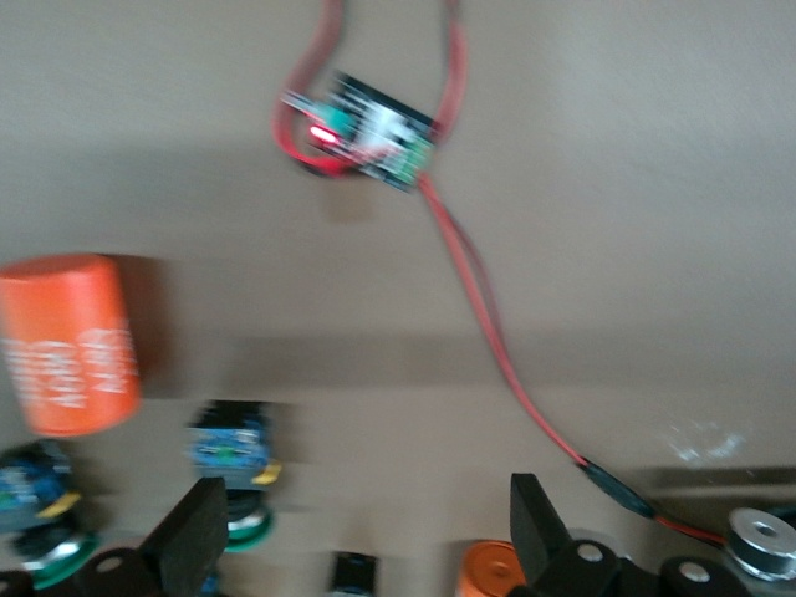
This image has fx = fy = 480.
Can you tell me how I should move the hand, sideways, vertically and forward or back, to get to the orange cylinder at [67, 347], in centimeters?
Left 15cm, then up 4cm, then forward 6cm
